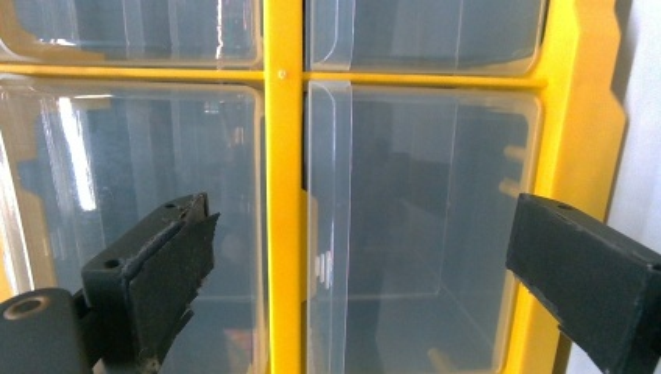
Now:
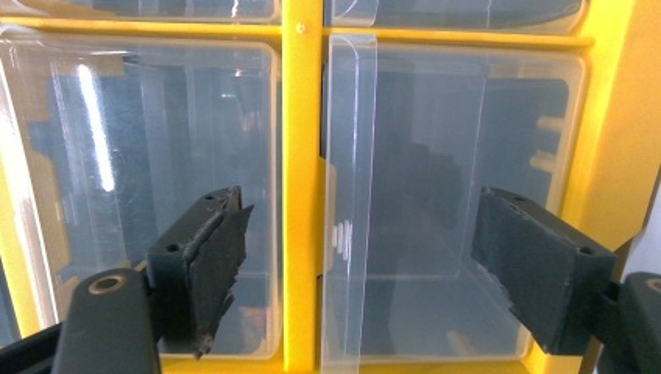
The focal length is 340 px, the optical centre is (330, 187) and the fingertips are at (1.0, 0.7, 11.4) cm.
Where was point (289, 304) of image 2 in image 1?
[275, 328]
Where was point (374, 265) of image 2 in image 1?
[357, 288]
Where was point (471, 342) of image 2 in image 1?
[451, 359]
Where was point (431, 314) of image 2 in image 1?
[412, 333]
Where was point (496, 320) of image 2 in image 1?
[474, 336]
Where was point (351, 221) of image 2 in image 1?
[332, 248]
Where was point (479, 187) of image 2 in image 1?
[454, 209]
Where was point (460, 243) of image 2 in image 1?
[440, 261]
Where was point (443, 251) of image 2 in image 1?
[424, 269]
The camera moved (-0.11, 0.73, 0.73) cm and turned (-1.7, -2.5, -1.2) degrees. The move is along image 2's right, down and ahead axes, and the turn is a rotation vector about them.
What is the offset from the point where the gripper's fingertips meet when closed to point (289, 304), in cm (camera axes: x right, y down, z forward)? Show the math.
Same point in image 1: (275, 328)
Lens distortion: small, but there's too little parallax to triangulate reliably
Depth by eye ≈ 12.3 cm
Right of the camera = (x − centre x) × depth / focal length = (289 − 330) × 12.3 / 340 = -1.5 cm
Down from the camera = (y − centre y) × depth / focal length = (304 − 187) × 12.3 / 340 = 4.2 cm
From the fingertips = (right, down, depth) − fingertips = (-1.5, 4.2, 12.3) − (1.0, 0.7, 11.4) = (-2.5, 3.5, 0.9) cm
If I closed now, would that point be between the fingertips? no
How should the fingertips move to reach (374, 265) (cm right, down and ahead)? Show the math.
Same point in image 1: (357, 288)
Lens distortion: small, but there's too little parallax to triangulate reliably
Depth by eye ≈ 12.9 cm
Right of the camera = (x − centre x) × depth / focal length = (374 − 330) × 12.9 / 340 = 1.7 cm
Down from the camera = (y − centre y) × depth / focal length = (265 − 187) × 12.9 / 340 = 3.0 cm
From the fingertips = (right, down, depth) − fingertips = (1.7, 3.0, 12.9) − (1.0, 0.7, 11.4) = (0.7, 2.3, 1.5) cm
If I closed now, would that point be between the fingertips? no
